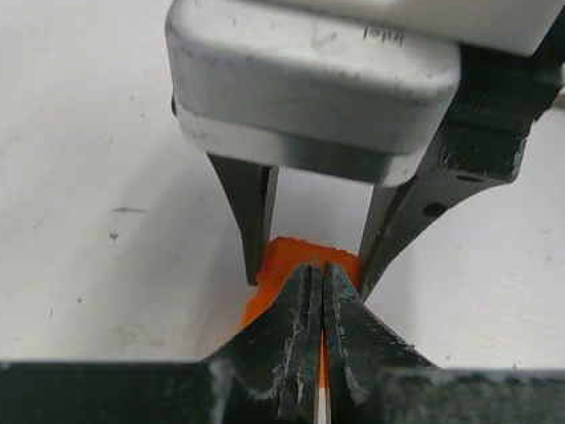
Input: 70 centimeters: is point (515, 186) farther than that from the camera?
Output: no
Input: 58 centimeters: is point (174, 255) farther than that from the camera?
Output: no
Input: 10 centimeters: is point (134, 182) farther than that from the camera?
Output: yes
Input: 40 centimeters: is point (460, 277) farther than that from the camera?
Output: no
